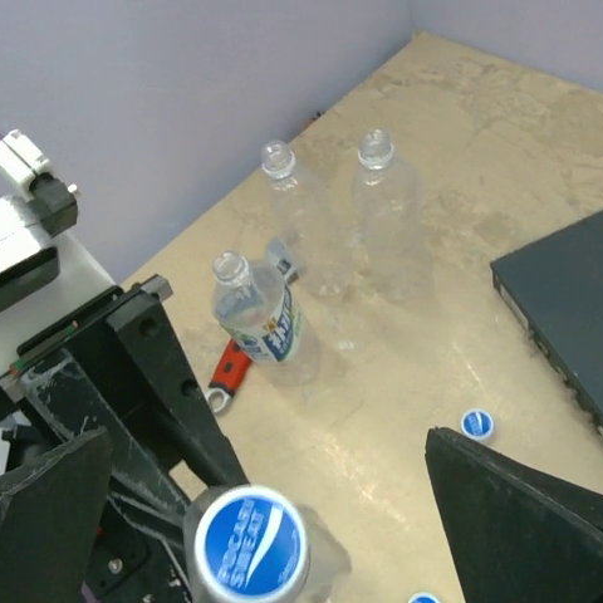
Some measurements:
### Does the distance from the fingertips to the labelled bottle at [263, 315], in a straight line, come to at most 50cm? Return a boolean.
true

### Is the cap at [250, 547] at a distance of more than 5cm from the gripper's fingertips, in a straight line? Return a boolean.
false

